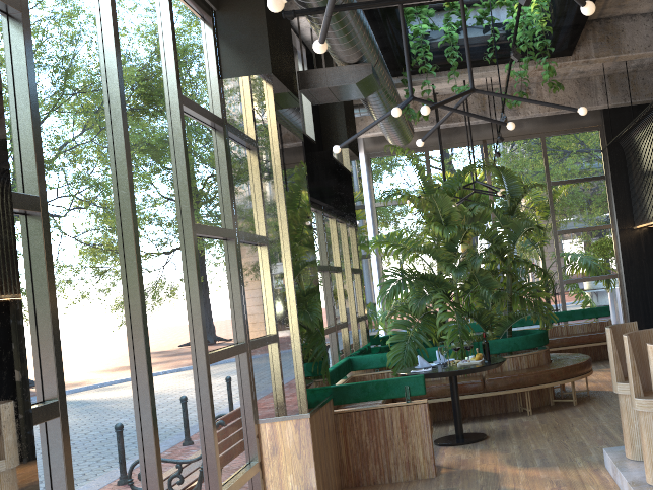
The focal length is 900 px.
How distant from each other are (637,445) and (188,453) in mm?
3158

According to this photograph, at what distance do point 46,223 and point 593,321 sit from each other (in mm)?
11630

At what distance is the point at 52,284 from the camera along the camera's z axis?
383 cm

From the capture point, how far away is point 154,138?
542cm

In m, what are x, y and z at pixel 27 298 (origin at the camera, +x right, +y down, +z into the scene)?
(-1.15, 0.21, 3.75)

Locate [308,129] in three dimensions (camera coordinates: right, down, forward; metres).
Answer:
(-0.19, -1.28, 10.11)

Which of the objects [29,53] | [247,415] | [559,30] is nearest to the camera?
[29,53]

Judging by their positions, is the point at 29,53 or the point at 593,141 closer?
the point at 29,53

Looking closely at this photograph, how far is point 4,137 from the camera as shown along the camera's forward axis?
2789mm

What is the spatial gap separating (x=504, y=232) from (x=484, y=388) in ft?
7.09

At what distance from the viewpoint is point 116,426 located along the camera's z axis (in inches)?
174

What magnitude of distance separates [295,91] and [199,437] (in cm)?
321

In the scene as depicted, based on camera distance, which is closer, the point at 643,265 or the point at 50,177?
the point at 50,177

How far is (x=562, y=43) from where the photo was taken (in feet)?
31.7

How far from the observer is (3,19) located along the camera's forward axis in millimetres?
3822

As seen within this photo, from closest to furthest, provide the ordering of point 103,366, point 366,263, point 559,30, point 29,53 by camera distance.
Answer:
point 29,53 < point 103,366 < point 559,30 < point 366,263

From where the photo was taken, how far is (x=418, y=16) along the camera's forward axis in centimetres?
973

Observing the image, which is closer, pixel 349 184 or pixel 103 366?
pixel 103 366

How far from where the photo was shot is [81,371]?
414 centimetres

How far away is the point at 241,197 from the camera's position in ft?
22.1

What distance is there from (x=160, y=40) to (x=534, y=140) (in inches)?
386

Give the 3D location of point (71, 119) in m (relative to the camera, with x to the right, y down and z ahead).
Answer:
(-1.15, -0.58, 4.34)

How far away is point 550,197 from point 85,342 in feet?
36.9
